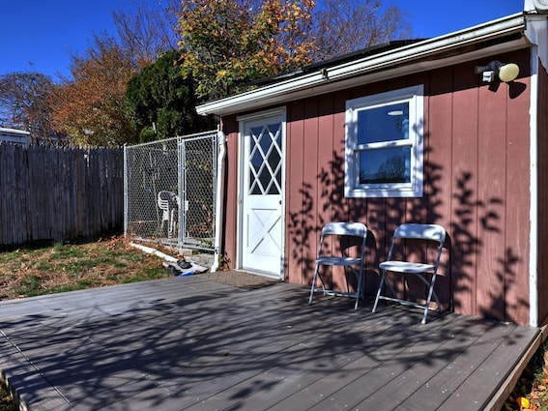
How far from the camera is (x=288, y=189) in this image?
5144 mm

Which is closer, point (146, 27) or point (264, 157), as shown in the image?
point (264, 157)

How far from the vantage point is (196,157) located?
23.5 feet

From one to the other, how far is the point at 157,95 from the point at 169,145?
2133mm

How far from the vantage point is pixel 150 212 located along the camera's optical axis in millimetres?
8146

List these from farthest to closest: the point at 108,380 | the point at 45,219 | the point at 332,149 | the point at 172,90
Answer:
1. the point at 172,90
2. the point at 45,219
3. the point at 332,149
4. the point at 108,380

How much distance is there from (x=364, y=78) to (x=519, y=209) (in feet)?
6.14

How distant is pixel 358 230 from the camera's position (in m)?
4.28

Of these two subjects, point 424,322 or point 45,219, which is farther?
point 45,219

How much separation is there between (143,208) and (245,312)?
518cm

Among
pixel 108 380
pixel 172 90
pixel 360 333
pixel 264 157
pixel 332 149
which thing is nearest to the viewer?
pixel 108 380

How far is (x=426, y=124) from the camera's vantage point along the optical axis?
12.7 feet

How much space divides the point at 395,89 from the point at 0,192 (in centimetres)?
709

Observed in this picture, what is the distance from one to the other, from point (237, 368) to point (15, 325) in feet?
7.12

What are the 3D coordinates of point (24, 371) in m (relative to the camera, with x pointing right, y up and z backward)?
(-1.56, -1.04, -2.48)

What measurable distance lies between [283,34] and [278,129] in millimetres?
6575

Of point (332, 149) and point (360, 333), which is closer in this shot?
point (360, 333)

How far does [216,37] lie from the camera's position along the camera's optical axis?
360 inches

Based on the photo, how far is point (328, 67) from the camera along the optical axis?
4.41 metres

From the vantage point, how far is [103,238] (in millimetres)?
8406

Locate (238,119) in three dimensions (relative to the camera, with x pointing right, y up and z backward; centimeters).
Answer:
(-52, 124, -580)

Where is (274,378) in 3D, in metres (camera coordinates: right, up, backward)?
(0.00, -1.03, -2.40)

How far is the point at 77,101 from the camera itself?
502 inches
